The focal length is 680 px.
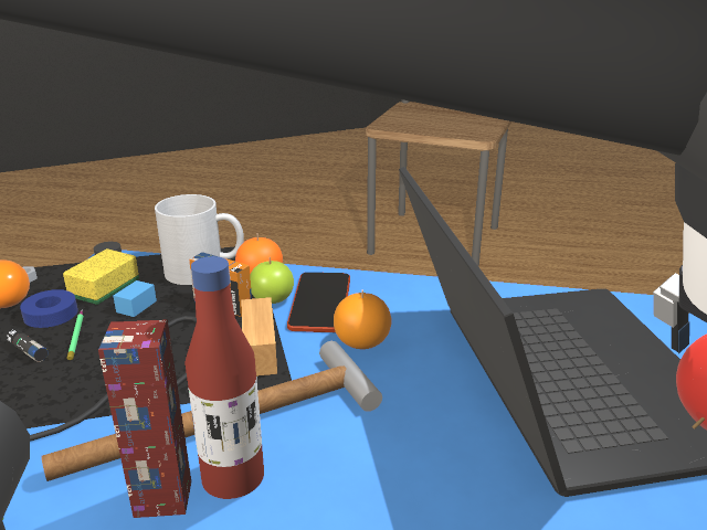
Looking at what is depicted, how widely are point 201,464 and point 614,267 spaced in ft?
6.665

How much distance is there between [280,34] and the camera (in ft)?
0.904

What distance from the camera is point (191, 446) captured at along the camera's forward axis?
706 millimetres

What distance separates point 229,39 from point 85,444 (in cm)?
51.8

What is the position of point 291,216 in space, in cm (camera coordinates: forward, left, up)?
(276.5, 25.1, 19.4)

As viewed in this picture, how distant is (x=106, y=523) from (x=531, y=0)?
567mm

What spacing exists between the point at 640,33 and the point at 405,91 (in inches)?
3.79

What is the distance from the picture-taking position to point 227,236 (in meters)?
2.597

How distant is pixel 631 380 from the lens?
0.779 m

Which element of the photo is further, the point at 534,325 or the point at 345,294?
the point at 345,294

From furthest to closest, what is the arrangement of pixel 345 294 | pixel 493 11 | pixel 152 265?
pixel 152 265, pixel 345 294, pixel 493 11

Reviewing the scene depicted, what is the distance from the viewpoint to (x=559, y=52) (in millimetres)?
269

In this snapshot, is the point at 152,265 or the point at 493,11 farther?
the point at 152,265

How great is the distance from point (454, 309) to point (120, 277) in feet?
1.568

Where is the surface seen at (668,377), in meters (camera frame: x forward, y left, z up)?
(0.785, -0.367, -0.131)

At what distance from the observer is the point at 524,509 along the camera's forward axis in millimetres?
627

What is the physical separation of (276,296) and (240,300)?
0.162 feet

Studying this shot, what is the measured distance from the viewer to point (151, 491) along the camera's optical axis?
61.0 cm

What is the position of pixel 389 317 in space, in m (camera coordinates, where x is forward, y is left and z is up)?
(0.843, -0.044, -0.065)

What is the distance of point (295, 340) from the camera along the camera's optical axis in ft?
2.882

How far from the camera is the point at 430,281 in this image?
1.019 meters

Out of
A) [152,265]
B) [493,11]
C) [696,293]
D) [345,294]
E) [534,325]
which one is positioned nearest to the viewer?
[493,11]
